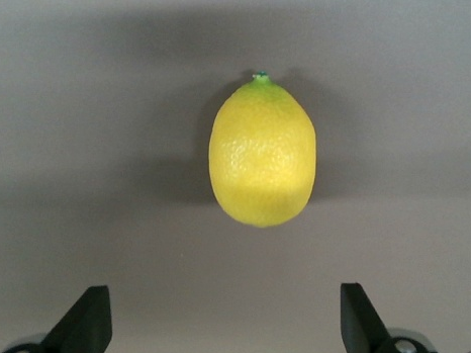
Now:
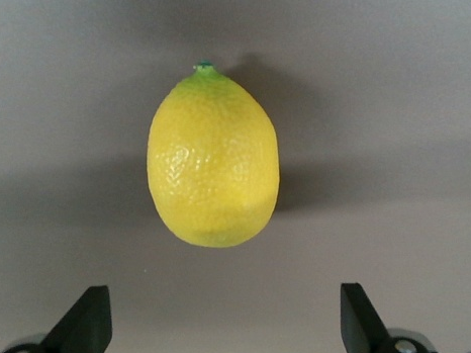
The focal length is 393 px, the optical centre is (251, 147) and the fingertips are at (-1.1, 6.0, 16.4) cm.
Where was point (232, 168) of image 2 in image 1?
[285, 157]
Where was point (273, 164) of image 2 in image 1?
[313, 157]
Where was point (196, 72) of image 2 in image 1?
[255, 80]
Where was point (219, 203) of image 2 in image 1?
[273, 185]
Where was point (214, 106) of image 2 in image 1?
[272, 107]
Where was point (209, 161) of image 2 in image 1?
[268, 149]
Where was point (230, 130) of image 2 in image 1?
[285, 127]
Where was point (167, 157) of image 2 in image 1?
[233, 145]
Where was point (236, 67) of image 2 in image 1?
[281, 78]
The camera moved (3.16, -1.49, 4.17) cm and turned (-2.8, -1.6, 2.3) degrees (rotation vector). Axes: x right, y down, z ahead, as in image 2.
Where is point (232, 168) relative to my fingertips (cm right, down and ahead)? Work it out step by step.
Same point in image 1: (285, 157)
Lens distortion: small
Without the rotation = (285, 157) rotated by (2.8, 1.6, -2.3) degrees = (296, 136)
Disparity in x = 296 - 232 = 64 px
Pixels from centre = 296 - 251 = 45 px
Depth = (focal length × move right - pixels from centre × move ahead) / disparity = (393 × 3.16 - 45 × 4.17) / 64 = (1241.88 - 187.65) / 64 = 1054.23 / 64 = 16.5 cm
Right of the camera = (x - centre x) × depth / focal length = (232 - 251) × 16.5 / 393 = -0.8 cm
Down from the camera = (y - centre y) × depth / focal length = (168 - 147) × 16.5 / 393 = 0.9 cm
Offset = (right, down, depth) - fingertips = (-0.8, 0.9, 16.5) - (-1.1, 6.0, 16.4) = (0.3, -5.1, 0.1) cm
If I closed now, would that point be between the fingertips? no
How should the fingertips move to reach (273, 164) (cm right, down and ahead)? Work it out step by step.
Same point in image 1: (313, 157)
Lens distortion: small
Without the rotation = (313, 157) rotated by (2.8, 1.6, -2.3) degrees = (324, 135)
Disparity in x = 324 - 273 = 51 px
Pixels from centre = 324 - 251 = 73 px
Depth = (focal length × move right - pixels from centre × move ahead) / disparity = (393 × 3.16 - 73 × 4.17) / 51 = (1241.88 - 304.41) / 51 = 937.47 / 51 = 18.4 cm
Right of the camera = (x - centre x) × depth / focal length = (273 - 251) × 18.4 / 393 = 1.0 cm
Down from the camera = (y - centre y) × depth / focal length = (164 - 147) × 18.4 / 393 = 0.8 cm
Offset = (right, down, depth) - fingertips = (1.0, 0.8, 18.4) - (-1.1, 6.0, 16.4) = (2.1, -5.2, 2.0) cm
If I closed now, would that point be between the fingertips? no
